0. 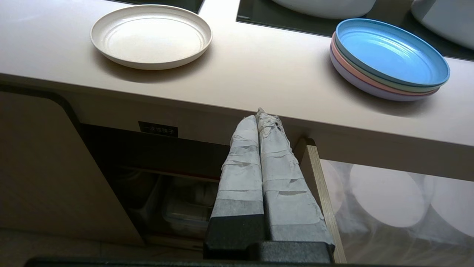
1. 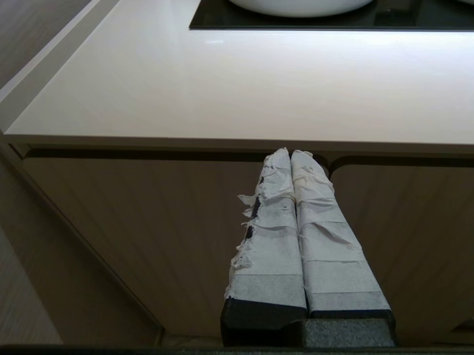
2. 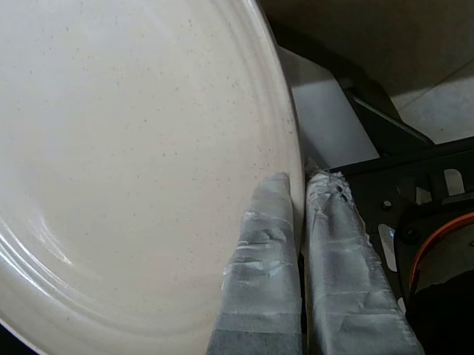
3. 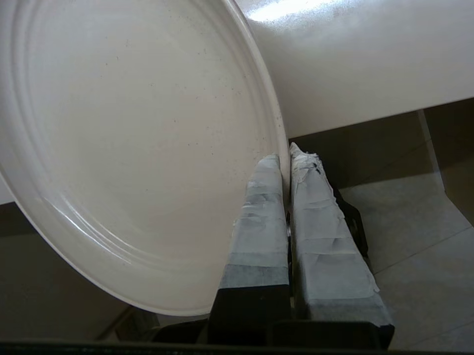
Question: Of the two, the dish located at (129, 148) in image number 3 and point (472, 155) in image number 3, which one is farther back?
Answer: Point (472, 155) in image number 3.

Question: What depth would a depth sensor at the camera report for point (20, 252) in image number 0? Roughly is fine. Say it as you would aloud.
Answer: Nine hundred forty-nine millimetres.

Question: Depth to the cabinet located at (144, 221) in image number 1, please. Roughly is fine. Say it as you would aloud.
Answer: Five hundred fifty millimetres.

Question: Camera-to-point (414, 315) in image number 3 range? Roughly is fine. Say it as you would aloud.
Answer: One thousand one hundred twenty-two millimetres.

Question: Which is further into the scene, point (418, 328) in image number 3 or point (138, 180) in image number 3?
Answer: Point (418, 328) in image number 3.

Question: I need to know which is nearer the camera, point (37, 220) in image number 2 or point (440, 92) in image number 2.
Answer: Point (37, 220) in image number 2.

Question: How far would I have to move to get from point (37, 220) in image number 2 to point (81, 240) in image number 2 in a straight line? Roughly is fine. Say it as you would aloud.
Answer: Twenty-five millimetres.

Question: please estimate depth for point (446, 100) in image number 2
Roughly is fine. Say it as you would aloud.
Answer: Seven hundred twenty-six millimetres.

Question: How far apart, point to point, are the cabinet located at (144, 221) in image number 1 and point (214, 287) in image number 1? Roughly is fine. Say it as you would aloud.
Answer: Two hundred sixty-seven millimetres.

